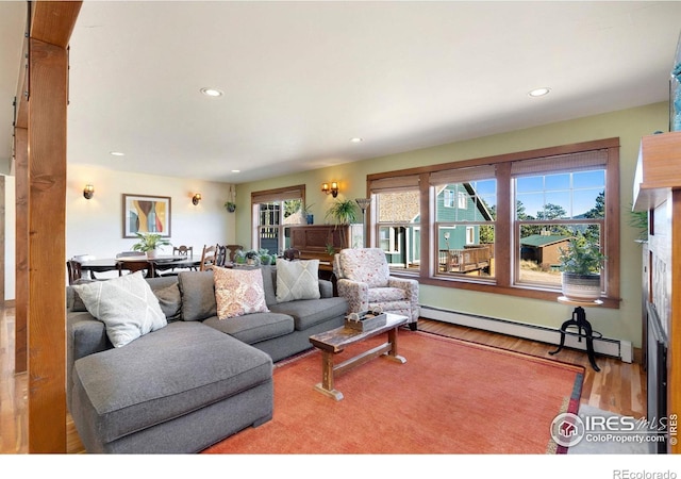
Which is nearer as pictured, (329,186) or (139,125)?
(139,125)

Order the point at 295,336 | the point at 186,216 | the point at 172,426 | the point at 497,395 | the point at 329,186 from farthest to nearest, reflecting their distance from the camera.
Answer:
the point at 186,216 > the point at 329,186 > the point at 295,336 > the point at 497,395 > the point at 172,426

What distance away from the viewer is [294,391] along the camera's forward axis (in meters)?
2.49

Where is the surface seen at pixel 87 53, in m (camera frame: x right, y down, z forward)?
(-1.73, -1.27, 2.21)

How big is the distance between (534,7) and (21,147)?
4.06 m

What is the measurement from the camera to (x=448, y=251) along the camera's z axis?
4680mm

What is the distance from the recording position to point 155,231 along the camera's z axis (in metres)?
6.69

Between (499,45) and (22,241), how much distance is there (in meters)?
4.07

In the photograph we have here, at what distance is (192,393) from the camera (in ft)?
5.59

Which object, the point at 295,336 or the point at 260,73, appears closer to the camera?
the point at 260,73

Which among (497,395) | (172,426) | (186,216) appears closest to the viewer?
(172,426)

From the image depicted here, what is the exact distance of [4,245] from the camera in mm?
5340

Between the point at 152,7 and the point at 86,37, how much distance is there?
625mm

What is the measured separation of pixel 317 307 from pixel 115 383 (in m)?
1.99

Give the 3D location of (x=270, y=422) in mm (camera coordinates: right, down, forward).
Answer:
(-449, 1174, 2082)

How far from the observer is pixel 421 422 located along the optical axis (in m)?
2.10

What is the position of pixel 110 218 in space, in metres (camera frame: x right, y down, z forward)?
(-4.38, -0.39, 6.15)

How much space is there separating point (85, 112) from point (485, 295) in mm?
4925

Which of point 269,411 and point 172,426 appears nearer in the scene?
point 172,426

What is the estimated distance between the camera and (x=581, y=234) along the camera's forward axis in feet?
11.8

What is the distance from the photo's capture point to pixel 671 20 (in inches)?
73.5

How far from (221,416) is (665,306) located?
2.06 m

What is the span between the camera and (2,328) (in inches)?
160
